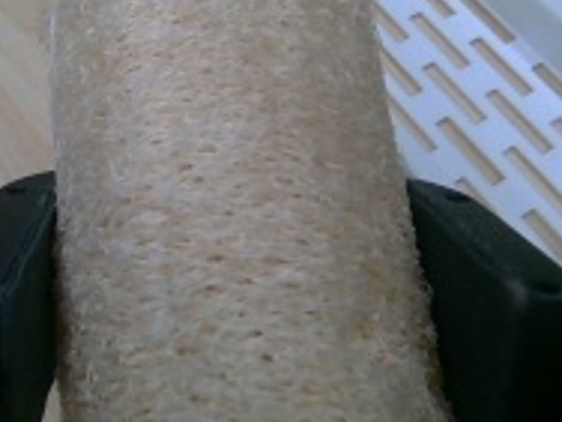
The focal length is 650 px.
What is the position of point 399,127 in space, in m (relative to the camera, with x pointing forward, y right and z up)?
(0.182, 0.031, 0.023)

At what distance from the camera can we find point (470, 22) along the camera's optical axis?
200mm

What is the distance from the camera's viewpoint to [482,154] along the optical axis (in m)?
0.182

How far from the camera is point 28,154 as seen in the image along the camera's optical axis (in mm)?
161

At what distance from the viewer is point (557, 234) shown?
0.175 meters

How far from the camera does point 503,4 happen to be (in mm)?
199

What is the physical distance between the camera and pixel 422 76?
19.0 cm

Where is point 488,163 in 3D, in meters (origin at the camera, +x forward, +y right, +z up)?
(0.181, 0.053, 0.013)

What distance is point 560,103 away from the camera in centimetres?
19.3

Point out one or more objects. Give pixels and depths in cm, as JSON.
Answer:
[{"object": "white rack", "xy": [488, 97], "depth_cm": 19.0}]

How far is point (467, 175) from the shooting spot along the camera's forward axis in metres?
0.178
